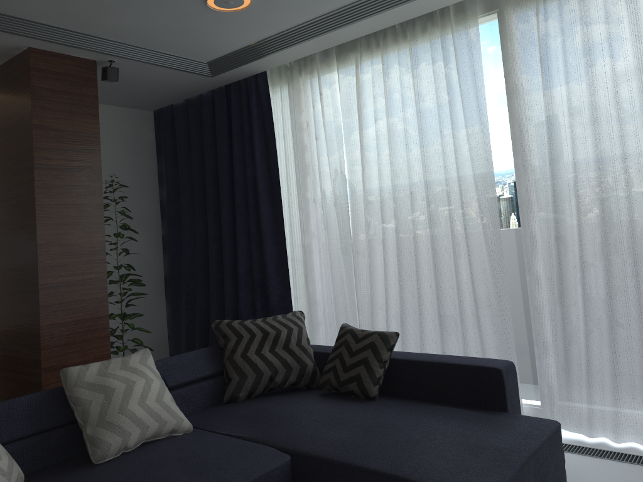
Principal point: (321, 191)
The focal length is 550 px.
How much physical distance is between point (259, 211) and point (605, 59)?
267 cm

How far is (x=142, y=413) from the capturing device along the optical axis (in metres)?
2.49

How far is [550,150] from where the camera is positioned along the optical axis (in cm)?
303

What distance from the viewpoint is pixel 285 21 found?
3.47 meters

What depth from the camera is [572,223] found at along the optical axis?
305 centimetres

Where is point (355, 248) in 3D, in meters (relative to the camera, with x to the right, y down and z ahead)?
(0.25, 0.41, 3.98)

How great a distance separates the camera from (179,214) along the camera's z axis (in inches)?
206

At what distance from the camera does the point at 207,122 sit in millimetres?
4908

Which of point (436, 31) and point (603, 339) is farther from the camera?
point (436, 31)

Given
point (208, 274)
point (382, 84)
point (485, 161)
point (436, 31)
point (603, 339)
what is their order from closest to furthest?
point (603, 339)
point (485, 161)
point (436, 31)
point (382, 84)
point (208, 274)

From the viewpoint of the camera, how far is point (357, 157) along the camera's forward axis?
4.01 meters

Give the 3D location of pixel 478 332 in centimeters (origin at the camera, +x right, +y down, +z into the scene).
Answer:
(96, 86, 337)

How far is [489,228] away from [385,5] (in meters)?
1.49

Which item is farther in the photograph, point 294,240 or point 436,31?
point 294,240

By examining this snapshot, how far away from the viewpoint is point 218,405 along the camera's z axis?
3.09 meters

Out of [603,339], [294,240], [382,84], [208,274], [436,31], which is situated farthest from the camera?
[208,274]

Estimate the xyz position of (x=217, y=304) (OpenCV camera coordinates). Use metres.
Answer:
(-0.90, 0.98, 4.81)

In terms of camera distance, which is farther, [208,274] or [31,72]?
[208,274]

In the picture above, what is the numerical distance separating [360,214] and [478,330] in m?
1.14

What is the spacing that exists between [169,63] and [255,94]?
30.7 inches

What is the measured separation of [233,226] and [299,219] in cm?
75

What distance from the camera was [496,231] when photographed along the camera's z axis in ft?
10.9

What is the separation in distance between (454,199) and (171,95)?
2.74 meters
